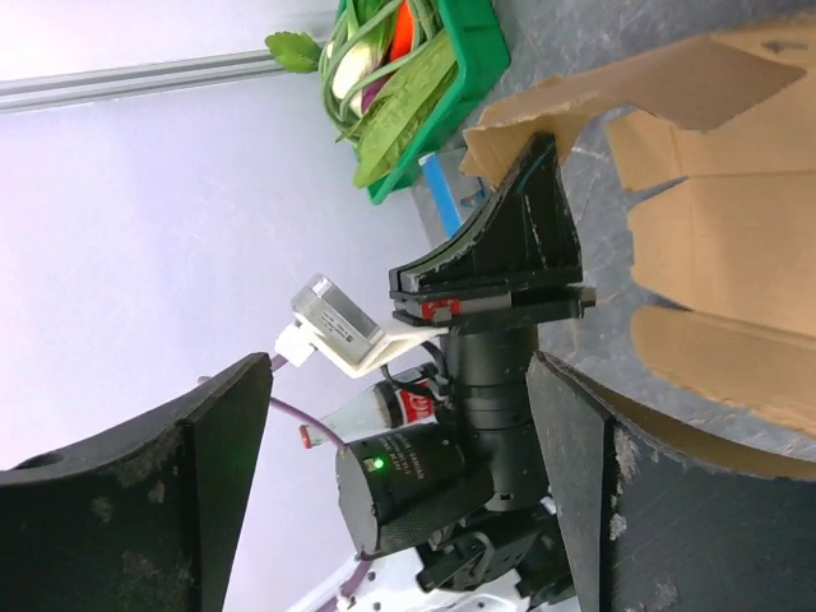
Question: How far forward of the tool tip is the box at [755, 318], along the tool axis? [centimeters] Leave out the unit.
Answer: 12.1

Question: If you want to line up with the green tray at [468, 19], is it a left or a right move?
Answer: right

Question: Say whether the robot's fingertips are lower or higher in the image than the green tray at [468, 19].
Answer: Lower

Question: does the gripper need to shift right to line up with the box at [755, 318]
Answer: Yep

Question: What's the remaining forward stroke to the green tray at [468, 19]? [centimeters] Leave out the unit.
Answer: 41.3

